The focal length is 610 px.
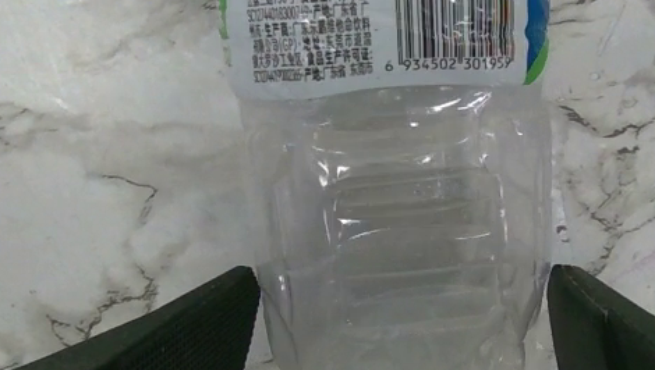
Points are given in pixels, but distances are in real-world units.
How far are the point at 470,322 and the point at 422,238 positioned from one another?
0.029 m

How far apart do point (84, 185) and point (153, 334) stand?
0.278 ft

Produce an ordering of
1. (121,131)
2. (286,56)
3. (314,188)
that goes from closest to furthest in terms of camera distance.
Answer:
(286,56) → (314,188) → (121,131)

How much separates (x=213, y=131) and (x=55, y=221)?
4.9cm

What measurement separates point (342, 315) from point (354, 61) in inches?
2.75

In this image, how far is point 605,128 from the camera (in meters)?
0.171

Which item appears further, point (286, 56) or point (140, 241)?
point (140, 241)

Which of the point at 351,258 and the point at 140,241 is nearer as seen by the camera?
the point at 351,258

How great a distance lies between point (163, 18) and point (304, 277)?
76mm

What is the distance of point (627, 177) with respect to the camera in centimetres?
17.4

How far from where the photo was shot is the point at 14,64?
168 millimetres

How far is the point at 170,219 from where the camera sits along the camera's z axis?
17.7 cm

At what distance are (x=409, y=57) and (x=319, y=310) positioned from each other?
0.072 metres

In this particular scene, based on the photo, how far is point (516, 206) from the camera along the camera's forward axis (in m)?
0.162

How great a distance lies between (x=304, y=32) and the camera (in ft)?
0.371

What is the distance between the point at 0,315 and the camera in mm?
182

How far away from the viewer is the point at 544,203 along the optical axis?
171 millimetres

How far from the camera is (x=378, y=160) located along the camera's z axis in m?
0.147

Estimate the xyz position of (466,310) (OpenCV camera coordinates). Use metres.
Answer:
(0.038, 0.034, 0.159)

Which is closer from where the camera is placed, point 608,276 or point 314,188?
point 314,188

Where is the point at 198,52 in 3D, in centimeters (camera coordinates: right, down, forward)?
(-3.3, -3.5, 16.8)

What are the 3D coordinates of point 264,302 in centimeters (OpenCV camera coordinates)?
(-1.7, 3.4, 17.6)

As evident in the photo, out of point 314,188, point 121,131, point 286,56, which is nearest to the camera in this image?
point 286,56
